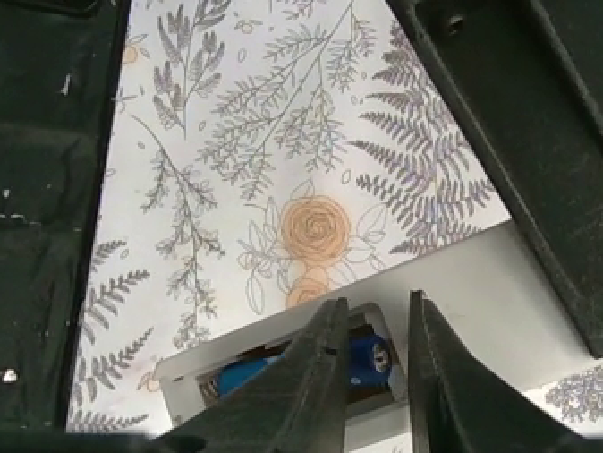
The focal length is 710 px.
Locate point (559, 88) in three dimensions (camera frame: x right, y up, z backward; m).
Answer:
(0.051, 0.027, -0.134)

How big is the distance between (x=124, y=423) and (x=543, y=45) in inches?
11.71

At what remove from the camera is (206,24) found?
400 millimetres

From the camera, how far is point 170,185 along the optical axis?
1.258 feet

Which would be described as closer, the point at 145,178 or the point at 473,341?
the point at 473,341

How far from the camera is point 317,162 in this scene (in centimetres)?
40.1

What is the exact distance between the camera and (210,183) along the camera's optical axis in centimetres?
38.7

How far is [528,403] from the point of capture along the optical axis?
0.087m

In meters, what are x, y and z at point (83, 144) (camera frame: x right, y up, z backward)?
(-0.112, 0.043, -0.381)

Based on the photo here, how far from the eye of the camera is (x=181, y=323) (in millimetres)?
374

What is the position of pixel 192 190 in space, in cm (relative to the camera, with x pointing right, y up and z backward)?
(-5.7, 1.9, -38.5)

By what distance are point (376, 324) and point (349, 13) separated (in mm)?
303

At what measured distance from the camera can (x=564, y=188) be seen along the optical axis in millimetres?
134

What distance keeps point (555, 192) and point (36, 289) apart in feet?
0.968

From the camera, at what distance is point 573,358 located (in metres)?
0.138

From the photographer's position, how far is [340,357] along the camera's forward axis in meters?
0.114

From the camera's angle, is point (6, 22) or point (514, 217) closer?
point (514, 217)

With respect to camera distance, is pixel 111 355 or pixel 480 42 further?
pixel 111 355

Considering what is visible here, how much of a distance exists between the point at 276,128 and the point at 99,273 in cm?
12.1

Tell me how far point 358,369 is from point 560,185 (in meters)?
0.058

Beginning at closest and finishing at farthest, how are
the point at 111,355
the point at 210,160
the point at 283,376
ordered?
1. the point at 283,376
2. the point at 111,355
3. the point at 210,160

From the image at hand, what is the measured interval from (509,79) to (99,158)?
284 mm

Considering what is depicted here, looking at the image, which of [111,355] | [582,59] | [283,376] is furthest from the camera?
[111,355]
